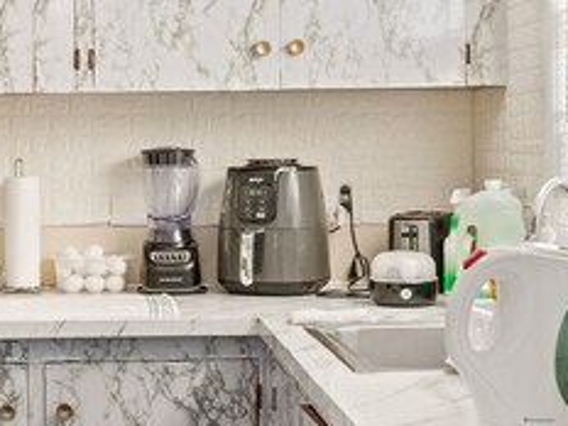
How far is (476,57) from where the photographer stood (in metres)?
3.81

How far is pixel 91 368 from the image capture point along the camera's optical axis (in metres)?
3.33

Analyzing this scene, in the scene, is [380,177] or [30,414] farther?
[380,177]

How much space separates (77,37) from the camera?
3.65 meters

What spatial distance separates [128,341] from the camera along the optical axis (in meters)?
3.35

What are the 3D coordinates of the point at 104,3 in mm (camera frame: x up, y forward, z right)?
(544, 3654, -465)

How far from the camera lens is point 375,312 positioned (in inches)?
136

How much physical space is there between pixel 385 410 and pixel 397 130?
1.96m

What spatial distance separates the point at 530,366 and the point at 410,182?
2.20 metres

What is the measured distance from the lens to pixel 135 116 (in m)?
4.01

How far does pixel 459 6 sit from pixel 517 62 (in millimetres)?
211

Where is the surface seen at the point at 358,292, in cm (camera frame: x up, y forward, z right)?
(-21, 379, 19)

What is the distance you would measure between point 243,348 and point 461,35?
3.46 ft

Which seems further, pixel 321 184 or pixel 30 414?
pixel 321 184

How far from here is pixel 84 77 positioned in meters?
3.67

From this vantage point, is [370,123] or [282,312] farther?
[370,123]

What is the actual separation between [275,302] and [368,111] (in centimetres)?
74

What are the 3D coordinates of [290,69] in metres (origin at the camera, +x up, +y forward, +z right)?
(0.38, 3.74, 0.02)

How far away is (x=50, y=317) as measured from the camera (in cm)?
334

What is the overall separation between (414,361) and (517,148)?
0.85 metres

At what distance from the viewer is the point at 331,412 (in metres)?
2.36
